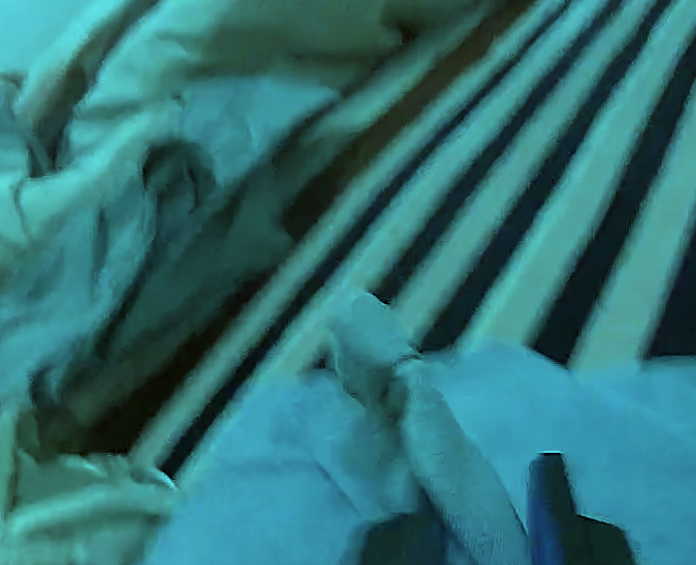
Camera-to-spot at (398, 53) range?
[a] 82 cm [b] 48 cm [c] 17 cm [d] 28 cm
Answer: a
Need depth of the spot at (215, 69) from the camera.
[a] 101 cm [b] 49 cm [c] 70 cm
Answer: c
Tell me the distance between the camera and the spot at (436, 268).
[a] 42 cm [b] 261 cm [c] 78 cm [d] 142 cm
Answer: a
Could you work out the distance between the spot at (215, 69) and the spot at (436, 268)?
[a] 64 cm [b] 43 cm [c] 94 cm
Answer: b
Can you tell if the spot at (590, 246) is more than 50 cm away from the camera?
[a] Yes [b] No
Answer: b
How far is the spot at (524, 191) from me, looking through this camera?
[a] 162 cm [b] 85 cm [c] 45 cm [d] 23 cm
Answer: c
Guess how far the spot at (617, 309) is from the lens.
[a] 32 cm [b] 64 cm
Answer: a
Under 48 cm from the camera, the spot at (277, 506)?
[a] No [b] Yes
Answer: b
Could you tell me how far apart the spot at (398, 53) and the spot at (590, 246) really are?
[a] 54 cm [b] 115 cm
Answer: a
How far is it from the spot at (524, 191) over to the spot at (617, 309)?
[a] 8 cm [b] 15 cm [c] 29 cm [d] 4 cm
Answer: b
